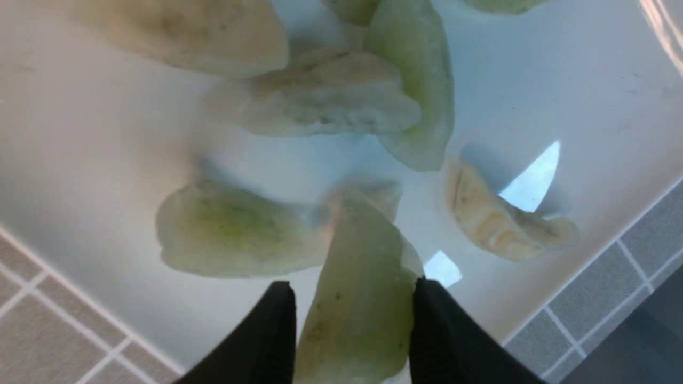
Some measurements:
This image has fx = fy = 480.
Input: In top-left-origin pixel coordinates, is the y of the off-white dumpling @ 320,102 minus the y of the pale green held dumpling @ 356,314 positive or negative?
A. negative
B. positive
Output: A
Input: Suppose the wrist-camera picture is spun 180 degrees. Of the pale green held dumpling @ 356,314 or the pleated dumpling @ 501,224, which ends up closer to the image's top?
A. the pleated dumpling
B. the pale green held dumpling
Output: B
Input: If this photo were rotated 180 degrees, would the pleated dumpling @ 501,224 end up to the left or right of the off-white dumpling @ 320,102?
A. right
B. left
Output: B
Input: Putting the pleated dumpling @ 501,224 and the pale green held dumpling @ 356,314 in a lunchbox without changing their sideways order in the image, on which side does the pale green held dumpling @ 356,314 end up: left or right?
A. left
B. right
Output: A
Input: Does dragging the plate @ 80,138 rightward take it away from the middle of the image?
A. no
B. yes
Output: A
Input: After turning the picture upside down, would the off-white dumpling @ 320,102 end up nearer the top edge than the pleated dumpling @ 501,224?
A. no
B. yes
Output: A
